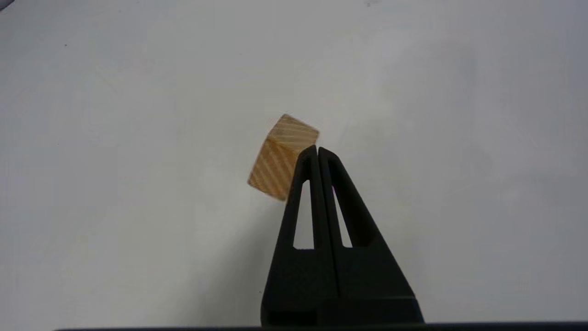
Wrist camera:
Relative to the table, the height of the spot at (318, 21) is 0.0 cm.
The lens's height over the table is 17.7 cm.
